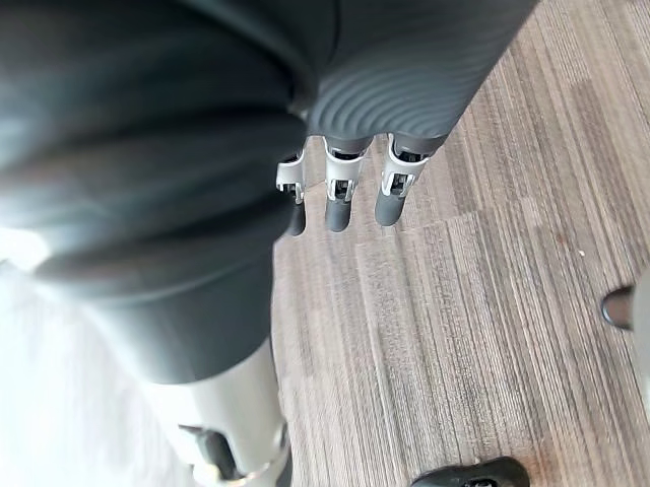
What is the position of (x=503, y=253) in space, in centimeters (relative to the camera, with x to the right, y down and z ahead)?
(31.4, -0.5, 52.1)

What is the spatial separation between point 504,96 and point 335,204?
550 millimetres

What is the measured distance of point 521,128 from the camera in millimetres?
528

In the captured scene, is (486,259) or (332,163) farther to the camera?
(486,259)

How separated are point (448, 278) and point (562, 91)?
36.3cm

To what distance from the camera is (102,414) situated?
1036 millimetres

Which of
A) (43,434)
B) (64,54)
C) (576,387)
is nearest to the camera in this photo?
(64,54)

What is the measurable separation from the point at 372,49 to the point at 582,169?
602 mm

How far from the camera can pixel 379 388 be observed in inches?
23.01

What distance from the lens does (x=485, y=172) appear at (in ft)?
1.779

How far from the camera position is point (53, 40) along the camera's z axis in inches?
1.40

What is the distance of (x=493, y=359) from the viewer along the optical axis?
515mm

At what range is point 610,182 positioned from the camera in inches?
18.57

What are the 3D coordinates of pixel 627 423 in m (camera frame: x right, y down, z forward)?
(0.449, 0.243, 0.435)

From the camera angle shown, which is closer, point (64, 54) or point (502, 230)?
point (64, 54)

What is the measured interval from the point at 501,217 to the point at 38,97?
60.3 cm

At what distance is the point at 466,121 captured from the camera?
1.845 ft

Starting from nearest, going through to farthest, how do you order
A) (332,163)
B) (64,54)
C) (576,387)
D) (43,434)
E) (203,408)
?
1. (64,54)
2. (203,408)
3. (332,163)
4. (576,387)
5. (43,434)

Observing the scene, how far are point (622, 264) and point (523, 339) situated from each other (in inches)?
7.02

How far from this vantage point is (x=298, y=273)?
684mm

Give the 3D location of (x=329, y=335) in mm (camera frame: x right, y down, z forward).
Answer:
(25, 164, 637)

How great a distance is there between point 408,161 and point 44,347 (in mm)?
1762
